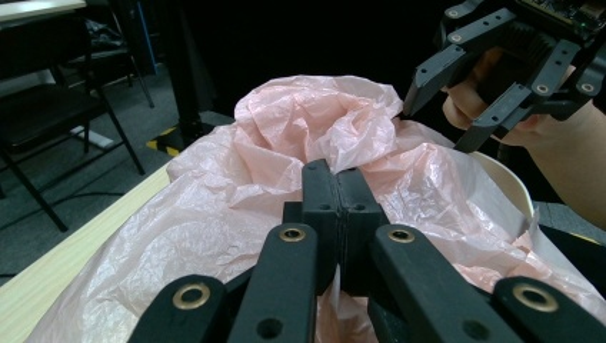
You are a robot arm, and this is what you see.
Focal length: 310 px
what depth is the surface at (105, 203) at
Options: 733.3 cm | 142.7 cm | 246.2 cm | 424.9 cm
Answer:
142.7 cm
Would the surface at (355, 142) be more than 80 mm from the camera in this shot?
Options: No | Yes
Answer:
Yes
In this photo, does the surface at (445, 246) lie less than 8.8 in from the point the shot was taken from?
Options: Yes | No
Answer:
Yes
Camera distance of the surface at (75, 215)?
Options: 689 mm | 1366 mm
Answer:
1366 mm
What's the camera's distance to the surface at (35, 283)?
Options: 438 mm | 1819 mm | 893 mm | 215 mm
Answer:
438 mm
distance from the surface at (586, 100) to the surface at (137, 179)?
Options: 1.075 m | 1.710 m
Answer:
1.710 m
